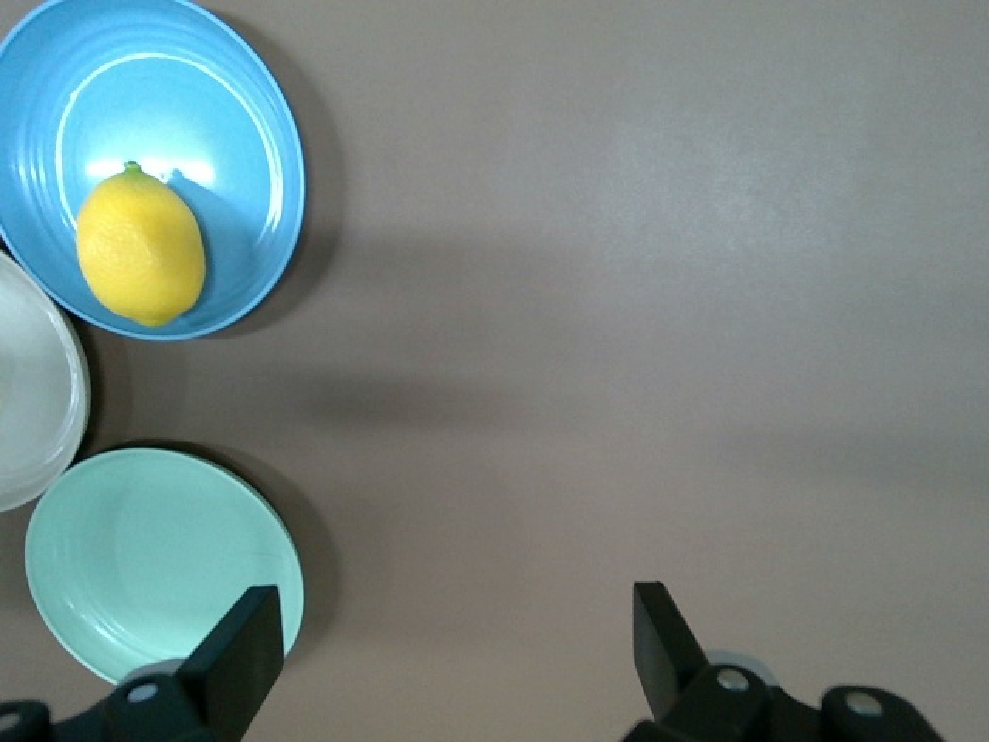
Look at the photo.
<question>Suppose the arm on whichever side of the frame is closer handles the mint-green plate @ (149, 540). Is that the right-side arm?</question>
<answer>no</answer>
<question>If the lemon slid a bit leftward in the camera's view, would the room between it and the gripper become smaller or larger?</question>
<answer>larger</answer>
<question>If the image is split into two equal columns numbered 0 and 1 from the right, which holds the mint-green plate @ (149, 540), column 1 or column 0?</question>
<answer>column 1</answer>
<question>Could the gripper sweep through the whole left half of the photo and hit the lemon?</question>
<answer>yes</answer>
